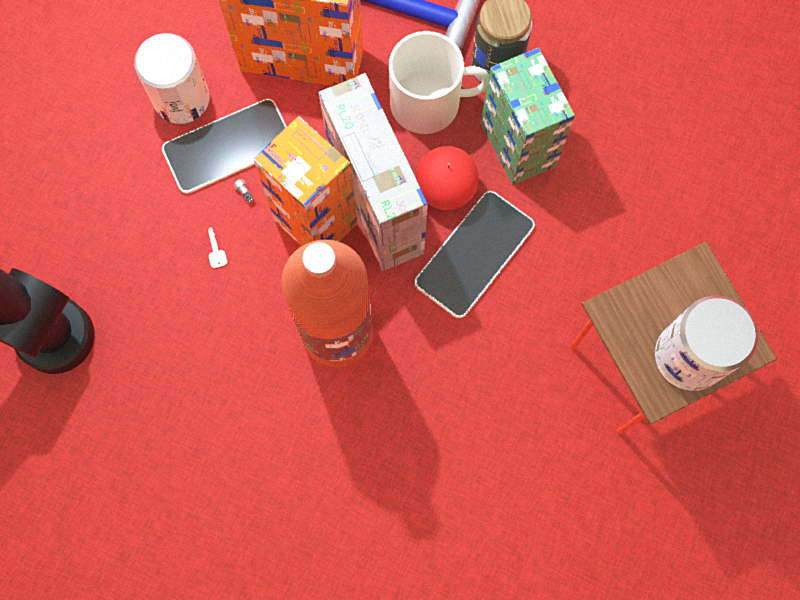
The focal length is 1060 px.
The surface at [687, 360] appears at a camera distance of 101 cm.
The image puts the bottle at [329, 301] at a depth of 105 cm.
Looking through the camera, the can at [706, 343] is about 99 cm away.
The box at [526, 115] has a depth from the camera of 121 cm.
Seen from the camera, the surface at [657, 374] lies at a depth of 110 cm.
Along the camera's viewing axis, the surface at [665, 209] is 135 cm out.
